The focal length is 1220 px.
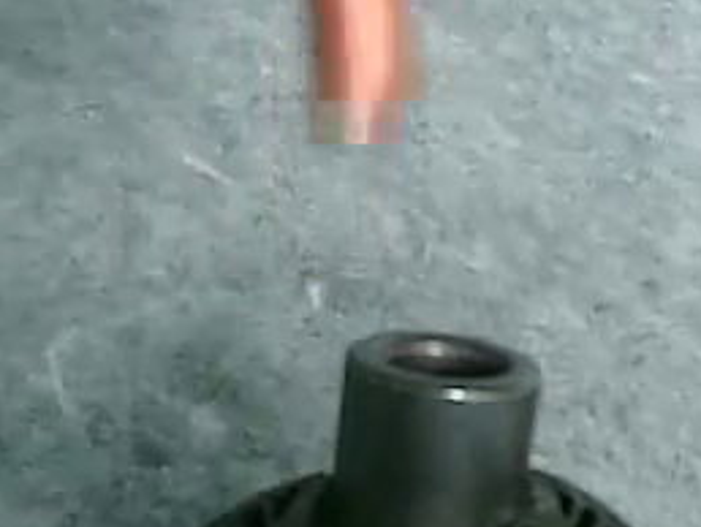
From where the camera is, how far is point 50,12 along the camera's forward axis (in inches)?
10.26

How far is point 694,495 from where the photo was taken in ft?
0.715

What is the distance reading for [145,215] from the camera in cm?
23.2

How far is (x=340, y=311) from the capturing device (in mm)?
228

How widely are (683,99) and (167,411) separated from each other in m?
0.151

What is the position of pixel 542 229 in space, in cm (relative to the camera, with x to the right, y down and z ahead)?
(4.0, -0.7, 25.2)

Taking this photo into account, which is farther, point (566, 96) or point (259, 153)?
point (566, 96)

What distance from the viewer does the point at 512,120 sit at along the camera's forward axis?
0.887 ft

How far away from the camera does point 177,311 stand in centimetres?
22.0

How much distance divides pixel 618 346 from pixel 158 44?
11.3cm

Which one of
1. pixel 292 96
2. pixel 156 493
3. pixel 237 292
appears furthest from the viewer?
pixel 292 96

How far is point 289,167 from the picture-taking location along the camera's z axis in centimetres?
24.7

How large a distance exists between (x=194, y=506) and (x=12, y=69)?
100 millimetres

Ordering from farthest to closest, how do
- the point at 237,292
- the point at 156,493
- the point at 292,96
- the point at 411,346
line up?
1. the point at 292,96
2. the point at 237,292
3. the point at 156,493
4. the point at 411,346

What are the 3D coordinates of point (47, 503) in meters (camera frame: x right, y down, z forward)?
(-0.046, 0.037, 0.194)

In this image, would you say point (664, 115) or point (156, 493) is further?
point (664, 115)

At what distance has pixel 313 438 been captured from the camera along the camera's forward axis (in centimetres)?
21.0

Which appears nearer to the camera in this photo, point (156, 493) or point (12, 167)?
point (156, 493)

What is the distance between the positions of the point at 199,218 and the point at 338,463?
0.123 meters

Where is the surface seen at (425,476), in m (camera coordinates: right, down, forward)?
(0.007, 0.019, 0.110)

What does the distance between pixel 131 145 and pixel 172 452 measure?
67 mm

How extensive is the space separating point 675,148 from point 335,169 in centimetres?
8.3

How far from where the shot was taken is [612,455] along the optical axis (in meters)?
0.220
